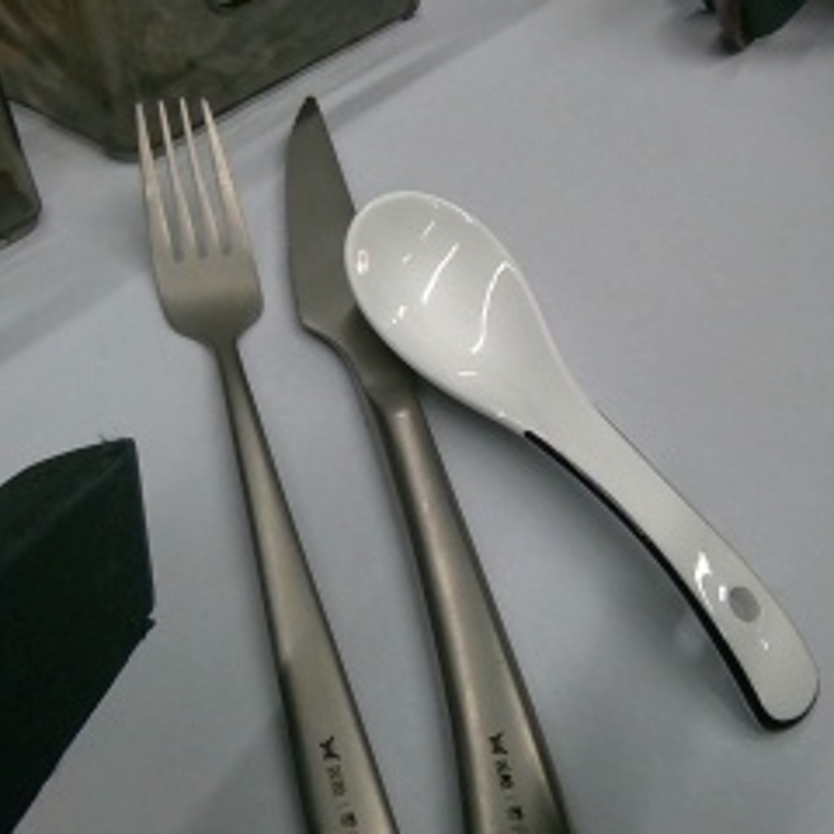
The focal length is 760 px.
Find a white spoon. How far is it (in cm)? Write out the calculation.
Position in the image: (443, 290)
Edges: (362, 210), (815, 671)
Span in the image = √((815 - 362)² + (671 - 210)²) = 646 px
Real span ≈ 13.2 cm
Depth = focal length × real span / span in the image = 760 × 13.2 / 646 = 15.5 cm
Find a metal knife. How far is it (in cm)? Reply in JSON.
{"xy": [509, 783], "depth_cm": 11.6}
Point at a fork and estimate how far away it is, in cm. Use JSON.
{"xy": [206, 276], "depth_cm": 18.2}
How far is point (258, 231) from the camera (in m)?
0.201
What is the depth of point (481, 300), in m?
0.170
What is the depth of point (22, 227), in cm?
18.8
